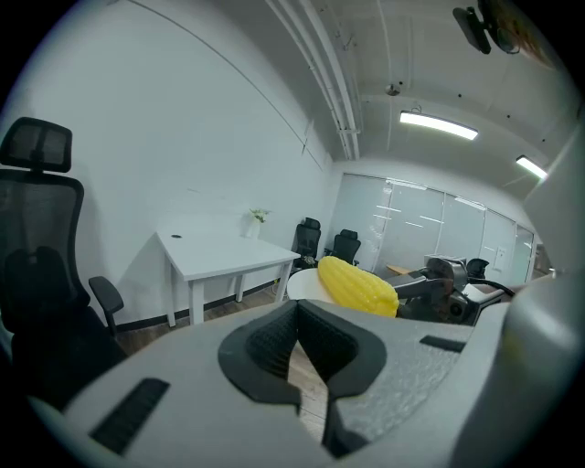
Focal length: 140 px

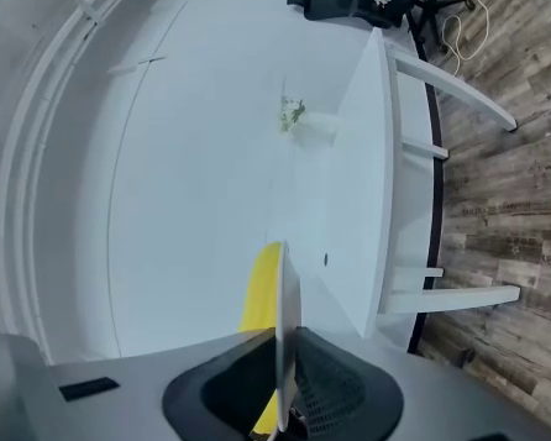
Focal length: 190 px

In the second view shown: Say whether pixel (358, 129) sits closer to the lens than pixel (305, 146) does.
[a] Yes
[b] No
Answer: a
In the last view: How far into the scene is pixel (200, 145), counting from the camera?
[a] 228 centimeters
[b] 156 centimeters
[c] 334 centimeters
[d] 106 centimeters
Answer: d
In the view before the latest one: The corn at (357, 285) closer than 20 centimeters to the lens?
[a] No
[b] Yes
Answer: b
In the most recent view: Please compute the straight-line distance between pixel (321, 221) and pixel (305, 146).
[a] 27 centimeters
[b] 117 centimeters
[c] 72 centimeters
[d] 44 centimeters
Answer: d
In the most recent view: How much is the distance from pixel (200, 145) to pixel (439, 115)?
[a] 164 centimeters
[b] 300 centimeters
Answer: a
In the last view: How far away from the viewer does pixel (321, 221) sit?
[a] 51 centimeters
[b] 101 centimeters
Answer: b
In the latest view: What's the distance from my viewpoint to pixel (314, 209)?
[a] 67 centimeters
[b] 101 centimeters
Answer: b
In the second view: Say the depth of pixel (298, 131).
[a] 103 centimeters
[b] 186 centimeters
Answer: a
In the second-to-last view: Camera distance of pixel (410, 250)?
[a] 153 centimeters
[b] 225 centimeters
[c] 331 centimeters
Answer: b
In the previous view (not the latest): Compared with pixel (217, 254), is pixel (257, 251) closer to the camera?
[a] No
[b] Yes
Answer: a
